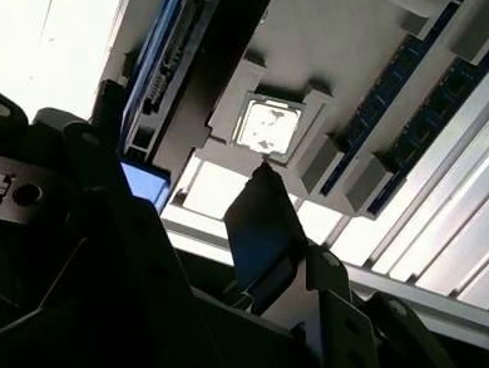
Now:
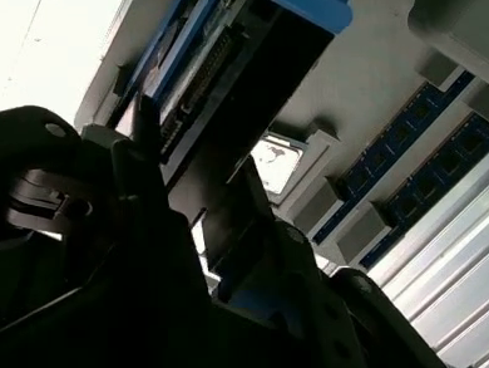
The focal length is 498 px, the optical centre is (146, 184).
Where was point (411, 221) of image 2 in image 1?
[411, 164]
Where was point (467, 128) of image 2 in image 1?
[453, 73]
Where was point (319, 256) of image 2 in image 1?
[332, 211]
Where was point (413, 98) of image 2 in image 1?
[398, 50]
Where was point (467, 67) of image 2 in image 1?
[404, 6]
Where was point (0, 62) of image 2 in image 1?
[21, 63]
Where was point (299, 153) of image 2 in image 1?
[297, 114]
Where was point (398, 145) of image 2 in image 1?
[387, 94]
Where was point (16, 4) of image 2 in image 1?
[30, 10]
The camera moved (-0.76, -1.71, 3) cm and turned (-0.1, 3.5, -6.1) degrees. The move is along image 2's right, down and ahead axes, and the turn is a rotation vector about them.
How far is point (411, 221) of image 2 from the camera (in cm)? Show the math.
Same point in image 1: (411, 164)
Lens distortion: small
Corrected for the turn = (411, 164) rotated by (0.1, -3.5, 6.1) degrees = (374, 190)
Shift in x = 374 − 411 = -37 px
Pixels from centre = 374 − 146 = 228 px
Depth = (focal length × move right − pixels from centre × move ahead) ÷ shift = (498 × (-0.76) − 228 × 3) ÷ (-37) = (-378.48 − 684) ÷ (-37) = -1062.48 ÷ (-37) = 28.7 cm
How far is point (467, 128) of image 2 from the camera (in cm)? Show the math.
Same point in image 1: (453, 73)
Lens distortion: small
Corrected for the turn = (453, 73) rotated by (0.1, -3.5, 6.1) degrees = (422, 107)
Shift in x = 422 − 467 = -45 px
Pixels from centre = 422 − 146 = 276 px
Depth = (focal length × move right − pixels from centre × move ahead) ÷ shift = (498 × (-0.76) − 276 × 3) ÷ (-45) = (-378.48 − 828) ÷ (-45) = -1206.48 ÷ (-45) = 26.8 cm
